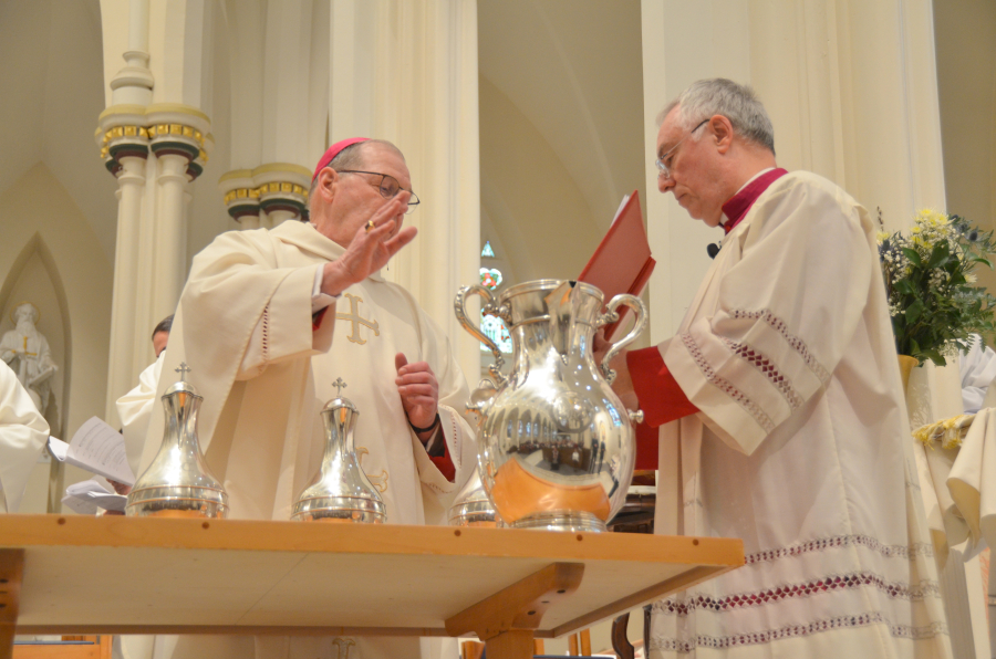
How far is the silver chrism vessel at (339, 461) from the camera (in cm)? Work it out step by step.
Edge pixels: (339, 377), (336, 520)
Physical span ≈ 28.9 cm
Span in the image = √((339 - 336)² + (520 - 377)²) = 143 px
Focal length ≈ 1100 px
Depth = focal length × physical span / span in the image = 1100 × 28.9 / 143 = 222.3 cm
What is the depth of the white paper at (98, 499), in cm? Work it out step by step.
Edge pixels: (62, 497), (127, 497)
Physical span ≈ 27.5 cm
Span in the image = 127 - 62 = 65 px
Depth = focal length × physical span / span in the image = 1100 × 27.5 / 65 = 465.4 cm
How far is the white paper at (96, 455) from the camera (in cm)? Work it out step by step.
Edge pixels: (48, 443), (133, 475)
Physical span ≈ 39.5 cm
Span in the image = √((133 - 48)² + (475 - 443)²) = 91 px
Depth = focal length × physical span / span in the image = 1100 × 39.5 / 91 = 477.5 cm
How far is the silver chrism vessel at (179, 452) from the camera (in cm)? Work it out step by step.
Edge pixels: (182, 362), (178, 517)
Physical span ≈ 29.8 cm
Span in the image = √((182 - 178)² + (517 - 362)²) = 155 px
Depth = focal length × physical span / span in the image = 1100 × 29.8 / 155 = 211.5 cm
